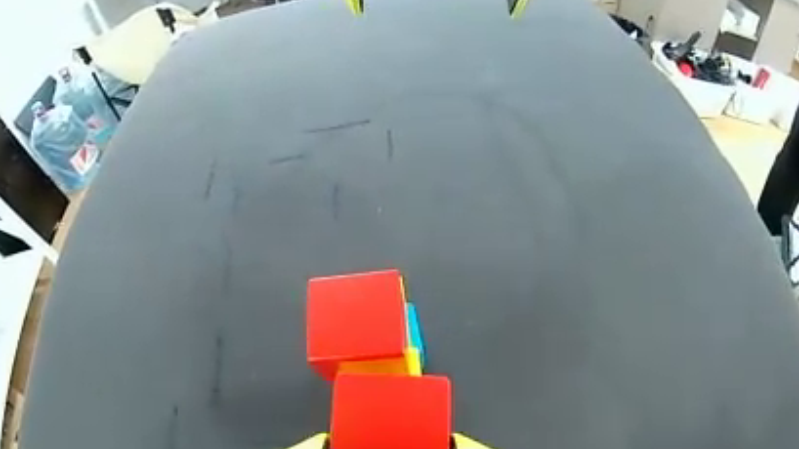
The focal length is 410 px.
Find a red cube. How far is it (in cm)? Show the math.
Location: (389, 428)
Opposite edges: (329, 429), (452, 434)
Span in the image = √((452 - 329)² + (434 - 429)²) = 123 px
Actual span ≈ 3.0 cm
Depth = focal length · actual span / span in the image = 410 · 3.0 / 123 = 10.0 cm
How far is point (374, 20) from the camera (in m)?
0.460
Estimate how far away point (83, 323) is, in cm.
28.2
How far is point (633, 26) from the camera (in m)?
1.354
